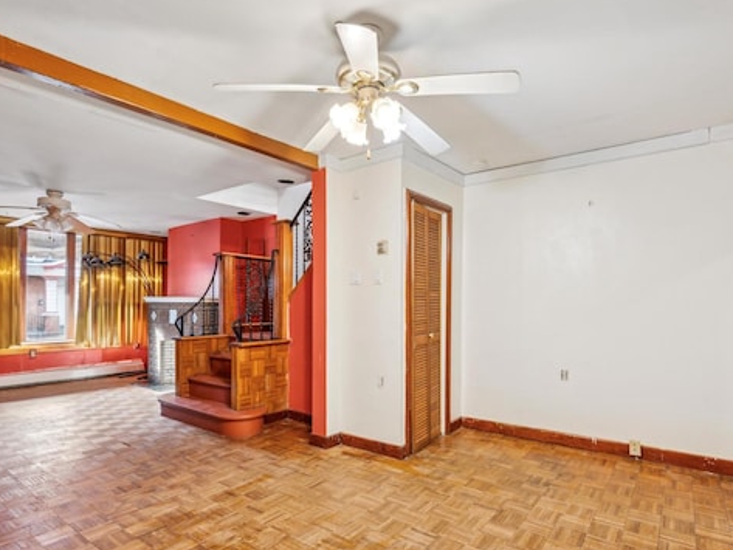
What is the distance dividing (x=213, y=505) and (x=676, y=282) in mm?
3928

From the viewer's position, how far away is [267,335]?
5.49m

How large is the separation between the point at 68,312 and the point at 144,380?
6.16 feet

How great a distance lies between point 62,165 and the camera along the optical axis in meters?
4.28

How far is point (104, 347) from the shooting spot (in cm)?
777

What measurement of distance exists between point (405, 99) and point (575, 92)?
1.10 meters

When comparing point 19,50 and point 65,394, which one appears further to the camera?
point 65,394

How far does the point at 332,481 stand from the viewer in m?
3.10

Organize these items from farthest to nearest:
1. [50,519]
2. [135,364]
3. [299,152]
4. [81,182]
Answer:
[135,364], [81,182], [299,152], [50,519]

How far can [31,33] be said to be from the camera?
2.21 metres

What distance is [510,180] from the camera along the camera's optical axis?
4.25 metres

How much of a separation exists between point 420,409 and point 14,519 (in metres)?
2.95

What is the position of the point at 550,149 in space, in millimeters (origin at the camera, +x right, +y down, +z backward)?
(1667, -1123, -3755)

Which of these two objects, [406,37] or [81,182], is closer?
[406,37]

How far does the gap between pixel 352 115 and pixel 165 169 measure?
10.1 feet

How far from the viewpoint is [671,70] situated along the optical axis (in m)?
2.45

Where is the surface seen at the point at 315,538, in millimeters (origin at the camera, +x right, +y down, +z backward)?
(-291, 1520, -2339)

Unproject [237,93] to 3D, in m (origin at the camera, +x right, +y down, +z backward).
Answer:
(-0.82, -1.16, -2.78)

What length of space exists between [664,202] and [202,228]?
6.57m

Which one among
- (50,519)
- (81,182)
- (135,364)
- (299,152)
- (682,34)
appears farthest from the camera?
(135,364)

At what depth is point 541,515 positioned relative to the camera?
8.37 ft

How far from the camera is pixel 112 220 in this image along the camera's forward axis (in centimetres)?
705

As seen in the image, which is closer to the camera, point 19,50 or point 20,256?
point 19,50
